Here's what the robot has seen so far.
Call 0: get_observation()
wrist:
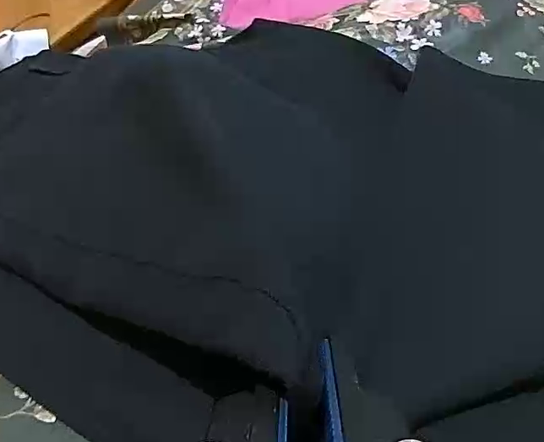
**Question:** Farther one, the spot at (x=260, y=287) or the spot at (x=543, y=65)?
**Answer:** the spot at (x=543, y=65)

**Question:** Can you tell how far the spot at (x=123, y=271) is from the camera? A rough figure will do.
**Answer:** 14 cm

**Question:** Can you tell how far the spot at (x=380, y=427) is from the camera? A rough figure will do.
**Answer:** 9 cm

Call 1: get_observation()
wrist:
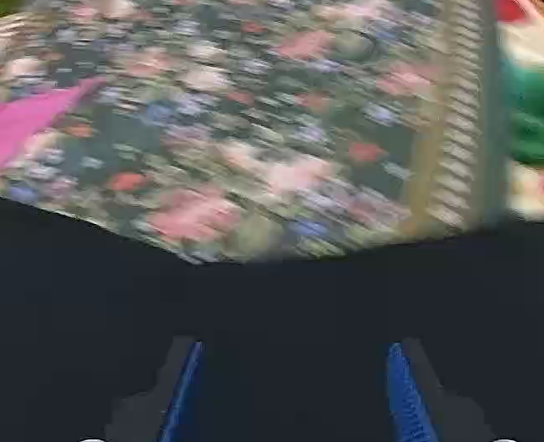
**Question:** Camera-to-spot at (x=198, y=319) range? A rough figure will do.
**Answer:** 26 cm

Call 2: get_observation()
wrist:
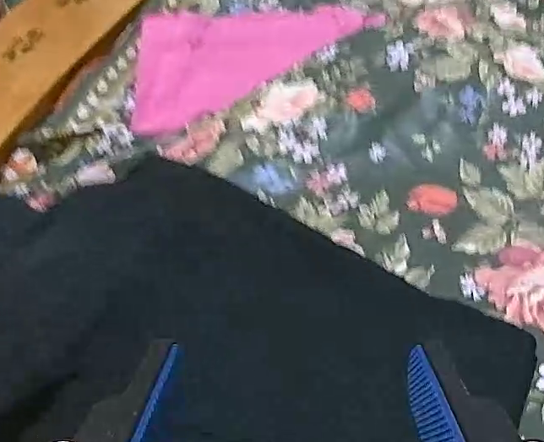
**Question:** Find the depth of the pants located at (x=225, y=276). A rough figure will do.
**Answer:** 24 cm

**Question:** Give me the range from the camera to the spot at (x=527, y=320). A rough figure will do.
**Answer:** 23 cm

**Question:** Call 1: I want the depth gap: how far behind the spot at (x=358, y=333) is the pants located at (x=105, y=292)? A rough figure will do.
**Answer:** 5 cm

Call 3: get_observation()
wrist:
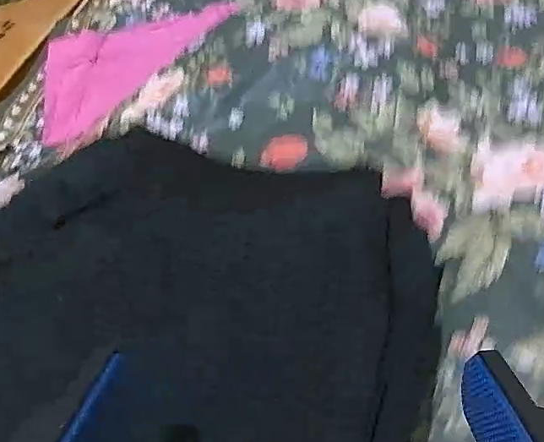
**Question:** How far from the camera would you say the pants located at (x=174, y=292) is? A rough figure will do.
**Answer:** 20 cm

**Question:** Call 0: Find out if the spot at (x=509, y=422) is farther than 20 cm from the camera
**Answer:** no

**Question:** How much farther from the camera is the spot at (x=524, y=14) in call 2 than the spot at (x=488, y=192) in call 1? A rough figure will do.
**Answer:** 10 cm

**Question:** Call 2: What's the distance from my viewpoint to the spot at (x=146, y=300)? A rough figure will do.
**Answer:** 24 cm

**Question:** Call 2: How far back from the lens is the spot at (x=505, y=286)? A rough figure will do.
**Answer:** 25 cm

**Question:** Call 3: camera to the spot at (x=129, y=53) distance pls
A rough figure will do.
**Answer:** 54 cm

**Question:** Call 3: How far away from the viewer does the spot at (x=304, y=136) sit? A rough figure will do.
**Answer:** 32 cm

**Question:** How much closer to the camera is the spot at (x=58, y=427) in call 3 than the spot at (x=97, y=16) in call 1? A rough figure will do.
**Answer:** 67 cm

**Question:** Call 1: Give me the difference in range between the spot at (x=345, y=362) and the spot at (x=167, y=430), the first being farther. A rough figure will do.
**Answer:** 14 cm

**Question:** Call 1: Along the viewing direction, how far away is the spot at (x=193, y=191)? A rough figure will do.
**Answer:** 40 cm

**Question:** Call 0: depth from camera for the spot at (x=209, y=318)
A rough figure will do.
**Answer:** 13 cm

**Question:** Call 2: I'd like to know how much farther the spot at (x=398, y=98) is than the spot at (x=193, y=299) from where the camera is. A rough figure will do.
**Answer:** 10 cm

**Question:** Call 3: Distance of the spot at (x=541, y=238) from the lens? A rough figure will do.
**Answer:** 22 cm

